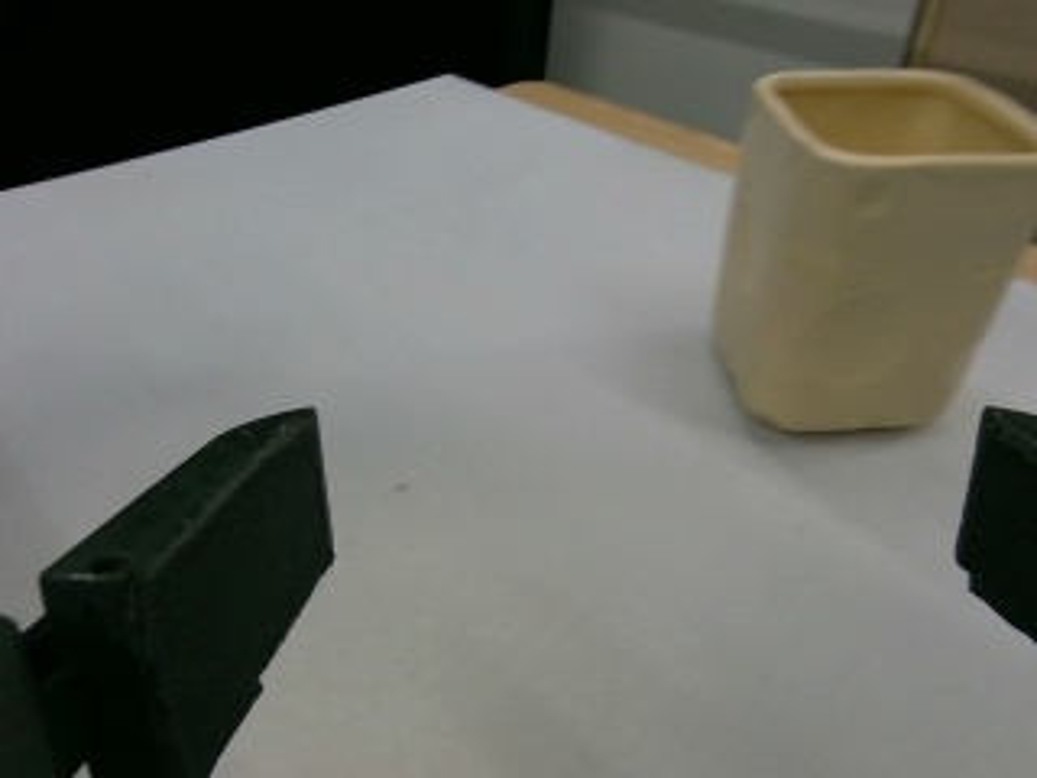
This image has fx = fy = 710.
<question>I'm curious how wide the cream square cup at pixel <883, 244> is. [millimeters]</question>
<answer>94 millimeters</answer>
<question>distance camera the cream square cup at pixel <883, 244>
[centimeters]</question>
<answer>20.5 centimeters</answer>
